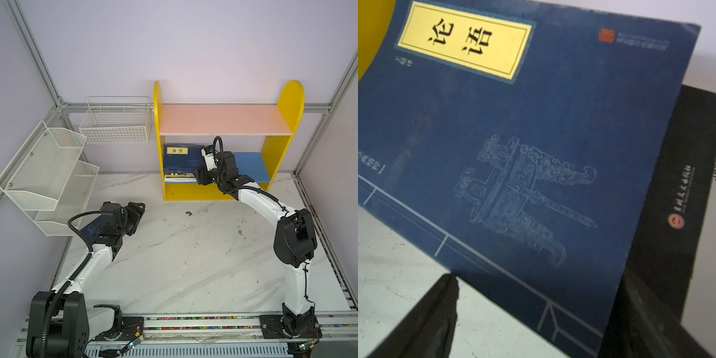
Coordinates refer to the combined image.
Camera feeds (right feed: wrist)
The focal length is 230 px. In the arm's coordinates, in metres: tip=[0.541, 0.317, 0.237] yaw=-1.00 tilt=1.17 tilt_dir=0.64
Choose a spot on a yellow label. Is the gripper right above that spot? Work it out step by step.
Yellow label: pixel (465, 40)
Spot straight below the gripper: (531, 282)
Error right in the image ≈ -0.033 m
Error up in the image ≈ 0.111 m
Image right, in the arm's axes = (cos(yaw), sin(yaw)) = (cos(-1.00), sin(-1.00)) = (0.540, -0.841)
Image up, in the arm's axes = (-sin(yaw), cos(yaw)) = (0.841, 0.540)
Move = error right × image right + error up × image up = -0.033 × (0.540, -0.841) + 0.111 × (0.841, 0.540) = (0.076, 0.088) m
New position = tip + move = (0.541, 0.317) + (0.076, 0.088) = (0.617, 0.405) m
Distance to move = √(0.076² + 0.088²) = 0.116 m
Lined up (within 0.02 m)? 0.116 ≥ 0.02, so no
